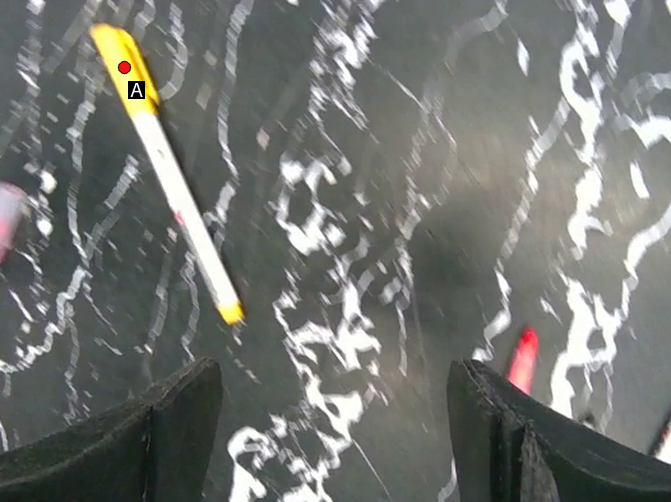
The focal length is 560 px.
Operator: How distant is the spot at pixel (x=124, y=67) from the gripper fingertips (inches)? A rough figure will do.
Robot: 7 inches
